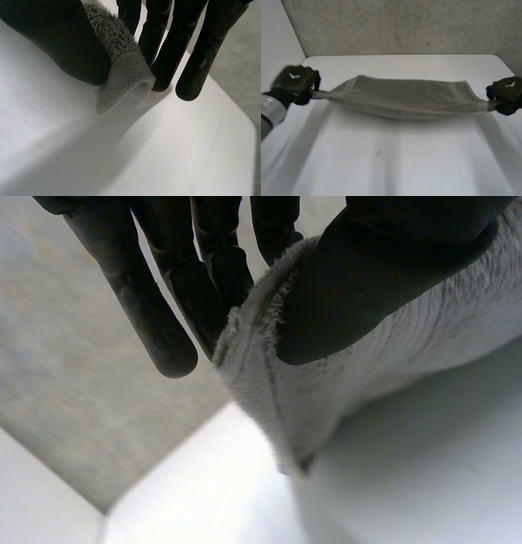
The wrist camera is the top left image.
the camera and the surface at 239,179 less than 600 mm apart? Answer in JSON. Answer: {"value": true}
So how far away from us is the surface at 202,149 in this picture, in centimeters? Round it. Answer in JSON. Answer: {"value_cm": 37}
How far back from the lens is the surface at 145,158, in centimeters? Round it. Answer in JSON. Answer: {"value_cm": 28}
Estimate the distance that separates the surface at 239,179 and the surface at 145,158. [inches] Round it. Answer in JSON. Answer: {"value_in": 10}
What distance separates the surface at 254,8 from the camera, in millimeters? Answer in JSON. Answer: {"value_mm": 522}
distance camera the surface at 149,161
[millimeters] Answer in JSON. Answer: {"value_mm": 283}
